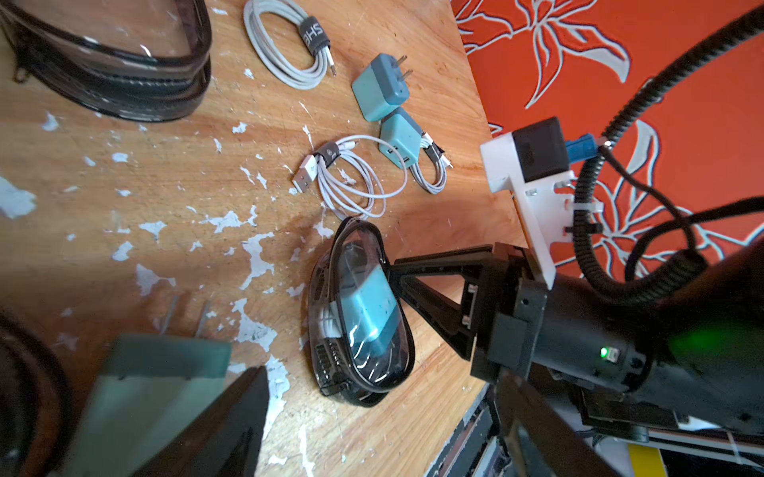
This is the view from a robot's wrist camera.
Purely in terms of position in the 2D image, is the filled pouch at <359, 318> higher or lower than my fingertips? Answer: higher
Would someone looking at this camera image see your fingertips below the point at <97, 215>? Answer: yes
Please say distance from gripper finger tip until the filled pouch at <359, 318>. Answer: 6.1 centimeters
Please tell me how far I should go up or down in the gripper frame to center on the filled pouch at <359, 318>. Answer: 2.4 centimeters down
